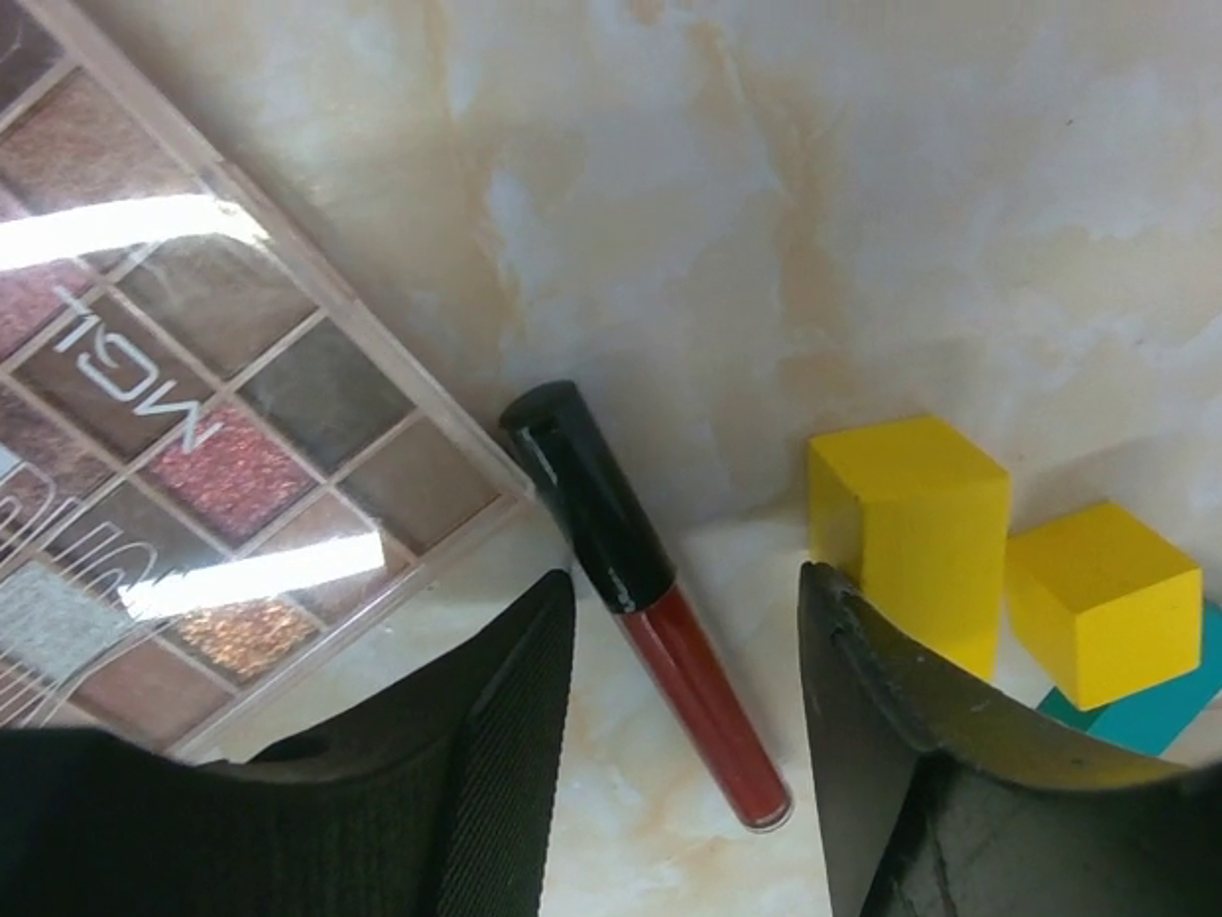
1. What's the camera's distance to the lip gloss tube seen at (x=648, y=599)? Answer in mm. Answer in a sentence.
Measured from the camera, the lip gloss tube seen at (x=648, y=599) is 141 mm away.
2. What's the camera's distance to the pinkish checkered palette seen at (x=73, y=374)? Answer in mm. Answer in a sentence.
Measured from the camera, the pinkish checkered palette seen at (x=73, y=374) is 113 mm away.
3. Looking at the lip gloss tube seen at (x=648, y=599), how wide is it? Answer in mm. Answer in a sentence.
The breadth of the lip gloss tube seen at (x=648, y=599) is about 11 mm.
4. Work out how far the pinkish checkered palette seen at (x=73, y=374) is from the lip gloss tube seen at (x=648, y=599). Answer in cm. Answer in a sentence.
The estimated distance from the lip gloss tube seen at (x=648, y=599) to the pinkish checkered palette seen at (x=73, y=374) is 8.8 cm.
